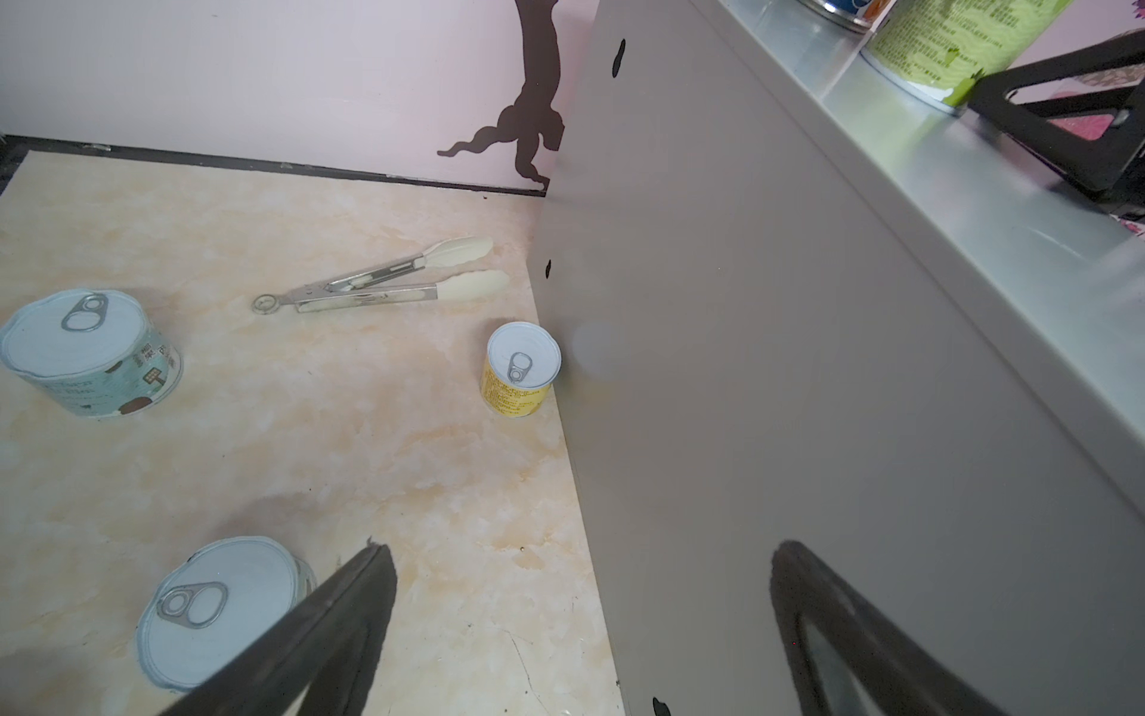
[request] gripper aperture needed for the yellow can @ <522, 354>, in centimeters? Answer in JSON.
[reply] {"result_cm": 6.9}
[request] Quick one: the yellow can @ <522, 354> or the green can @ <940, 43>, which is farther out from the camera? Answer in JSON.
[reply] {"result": "yellow can"}
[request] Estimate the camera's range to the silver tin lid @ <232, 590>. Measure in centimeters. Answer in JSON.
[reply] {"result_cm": 24.1}
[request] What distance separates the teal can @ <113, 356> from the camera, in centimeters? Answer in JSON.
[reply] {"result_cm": 28.7}
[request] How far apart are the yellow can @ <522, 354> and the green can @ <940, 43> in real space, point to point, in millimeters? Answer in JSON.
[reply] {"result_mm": 354}
